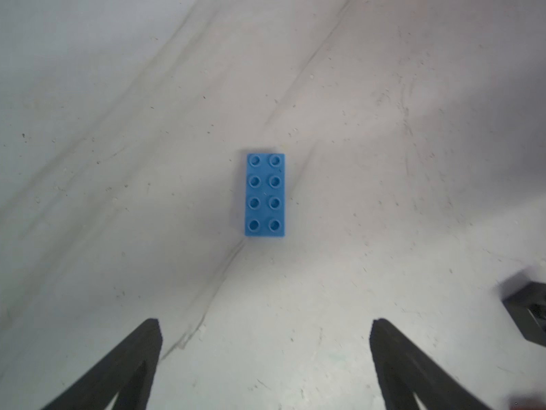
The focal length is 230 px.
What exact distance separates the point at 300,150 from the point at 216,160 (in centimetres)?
7.6

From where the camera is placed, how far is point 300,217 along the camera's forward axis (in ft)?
0.655

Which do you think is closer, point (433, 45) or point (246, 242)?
point (246, 242)

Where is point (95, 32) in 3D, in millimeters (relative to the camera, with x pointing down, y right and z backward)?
(-163, -180, -227)

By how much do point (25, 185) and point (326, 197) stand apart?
0.272 meters

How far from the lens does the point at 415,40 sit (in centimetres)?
22.6

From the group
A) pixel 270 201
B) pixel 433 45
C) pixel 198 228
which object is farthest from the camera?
pixel 433 45

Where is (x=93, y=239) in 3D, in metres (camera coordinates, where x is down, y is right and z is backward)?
(0.028, -0.155, -0.197)

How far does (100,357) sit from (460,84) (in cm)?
38.7

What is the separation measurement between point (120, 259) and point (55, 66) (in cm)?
19.4

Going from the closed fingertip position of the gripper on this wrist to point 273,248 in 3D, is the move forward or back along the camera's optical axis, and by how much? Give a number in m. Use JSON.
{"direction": "forward", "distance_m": 0.100}

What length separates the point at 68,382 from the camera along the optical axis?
0.590 feet

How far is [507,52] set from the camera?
225 millimetres

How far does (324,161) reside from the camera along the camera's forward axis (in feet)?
0.680

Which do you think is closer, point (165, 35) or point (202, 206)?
point (202, 206)

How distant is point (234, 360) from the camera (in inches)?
7.18

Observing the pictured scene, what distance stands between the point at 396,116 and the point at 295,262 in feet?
0.512

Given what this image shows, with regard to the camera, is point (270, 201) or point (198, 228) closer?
point (270, 201)

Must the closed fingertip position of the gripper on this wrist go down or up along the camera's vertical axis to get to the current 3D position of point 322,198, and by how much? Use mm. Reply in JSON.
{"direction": "up", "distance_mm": 55}

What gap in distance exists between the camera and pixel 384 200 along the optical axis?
0.663 feet

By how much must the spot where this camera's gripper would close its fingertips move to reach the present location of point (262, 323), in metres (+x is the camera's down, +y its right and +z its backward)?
(0.040, -0.007, -0.091)

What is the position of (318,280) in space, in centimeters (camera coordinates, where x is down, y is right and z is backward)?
(5.8, 3.8, -19.2)

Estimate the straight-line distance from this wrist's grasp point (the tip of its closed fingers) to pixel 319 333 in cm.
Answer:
10.8

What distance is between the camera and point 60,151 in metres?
0.209

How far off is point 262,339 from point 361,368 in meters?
0.079

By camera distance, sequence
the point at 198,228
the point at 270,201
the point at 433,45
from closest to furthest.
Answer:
the point at 270,201, the point at 198,228, the point at 433,45

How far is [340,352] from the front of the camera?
18.3 cm
